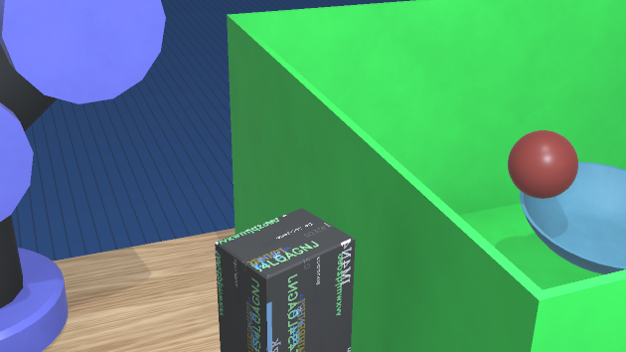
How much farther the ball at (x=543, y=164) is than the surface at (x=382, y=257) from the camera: 222 millimetres.
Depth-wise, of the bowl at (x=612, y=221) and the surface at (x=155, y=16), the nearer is the surface at (x=155, y=16).
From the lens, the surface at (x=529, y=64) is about 713 millimetres away.
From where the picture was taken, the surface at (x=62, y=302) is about 590 millimetres away.
